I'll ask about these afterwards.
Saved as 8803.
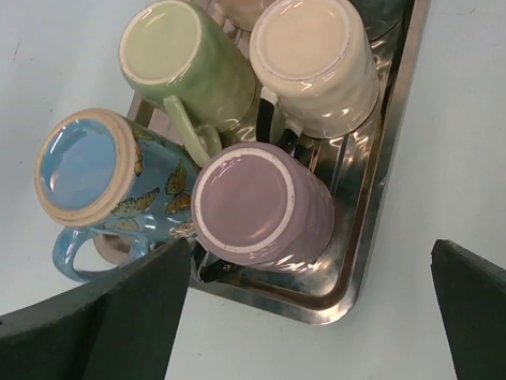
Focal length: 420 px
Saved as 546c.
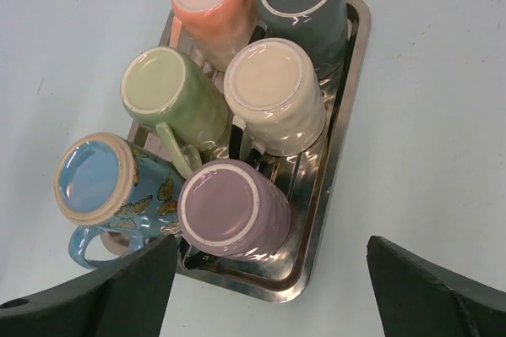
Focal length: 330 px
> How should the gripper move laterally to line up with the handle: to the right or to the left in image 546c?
Left.
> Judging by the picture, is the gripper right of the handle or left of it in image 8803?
Right.
